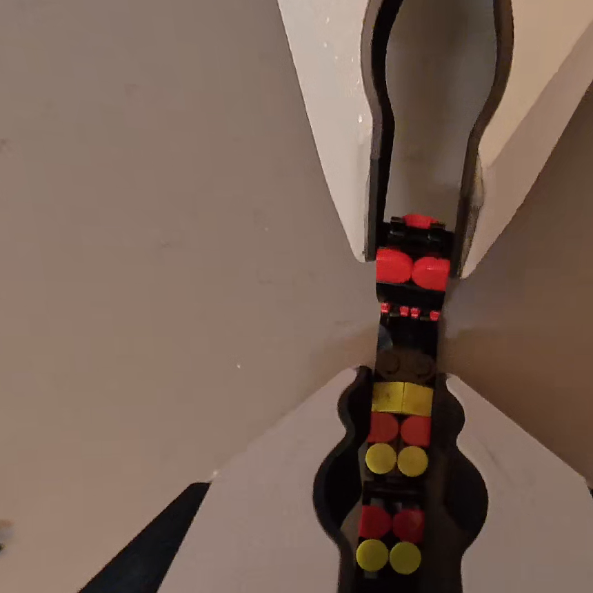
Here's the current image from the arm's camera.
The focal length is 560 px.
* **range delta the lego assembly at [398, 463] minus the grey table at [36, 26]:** -7 centimetres
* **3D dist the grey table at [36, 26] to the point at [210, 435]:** 13 centimetres
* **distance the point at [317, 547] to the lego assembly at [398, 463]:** 6 centimetres
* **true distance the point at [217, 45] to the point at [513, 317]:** 12 centimetres
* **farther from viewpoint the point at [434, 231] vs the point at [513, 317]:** The point at [513, 317]
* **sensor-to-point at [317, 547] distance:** 8 centimetres
